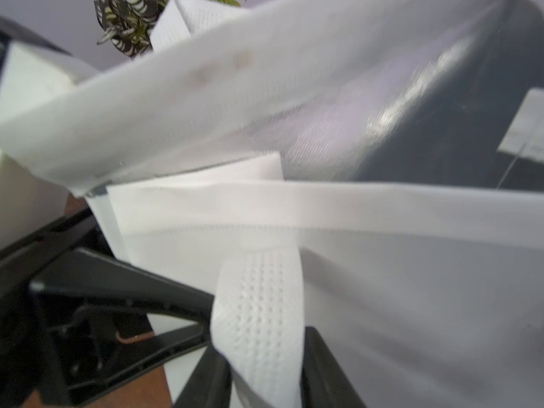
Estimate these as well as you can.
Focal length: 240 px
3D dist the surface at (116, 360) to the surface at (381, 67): 0.169 m
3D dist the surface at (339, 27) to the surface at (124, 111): 0.073 m
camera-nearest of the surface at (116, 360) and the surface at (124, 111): the surface at (124, 111)
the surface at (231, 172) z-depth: 0.090 m
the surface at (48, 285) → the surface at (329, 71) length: 0.127 m
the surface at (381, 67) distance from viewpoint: 0.094 m
